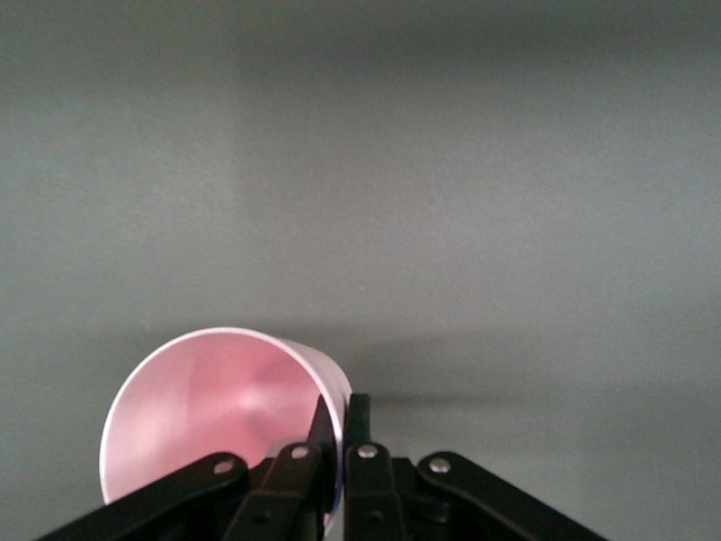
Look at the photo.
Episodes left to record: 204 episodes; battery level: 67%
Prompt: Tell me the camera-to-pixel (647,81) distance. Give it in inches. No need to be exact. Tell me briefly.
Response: It's roughly 10 in from the lens.

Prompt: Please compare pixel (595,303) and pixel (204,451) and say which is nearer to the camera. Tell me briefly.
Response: Closer: pixel (204,451)

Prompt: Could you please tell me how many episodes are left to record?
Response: 204 episodes

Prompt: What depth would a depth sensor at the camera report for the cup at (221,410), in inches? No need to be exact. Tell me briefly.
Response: Close to 8 in.

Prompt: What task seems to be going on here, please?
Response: Gripping a pink cup

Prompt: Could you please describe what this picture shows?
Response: A black gripper has one finger inside a pink cup and the other outside it, against a plain grey surface.

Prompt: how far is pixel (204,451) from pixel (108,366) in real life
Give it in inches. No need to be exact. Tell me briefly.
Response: Straight line: 5 in.

